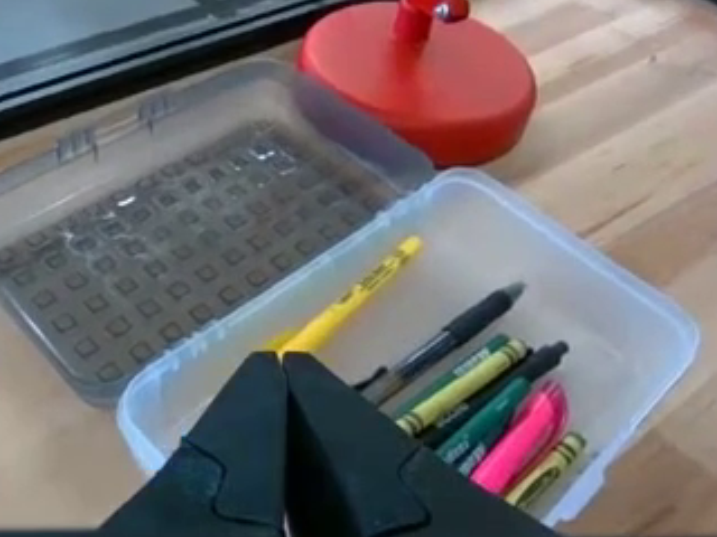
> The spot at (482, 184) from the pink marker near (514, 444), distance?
129mm.
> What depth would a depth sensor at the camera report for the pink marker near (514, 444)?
300mm.
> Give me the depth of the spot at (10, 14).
2160mm.
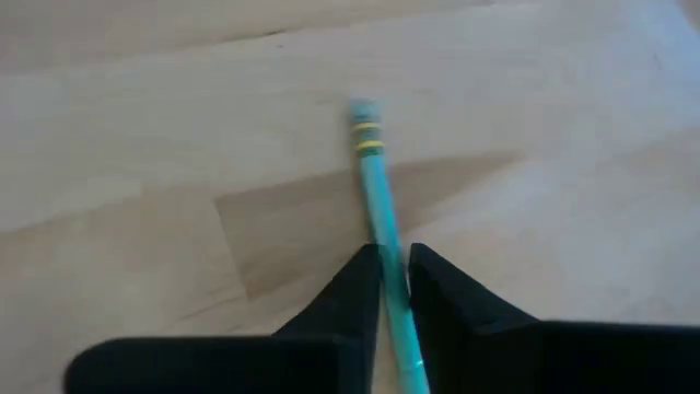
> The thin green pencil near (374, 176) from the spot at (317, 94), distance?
27mm.
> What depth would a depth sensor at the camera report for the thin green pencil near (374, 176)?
93mm.
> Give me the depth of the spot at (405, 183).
95mm.
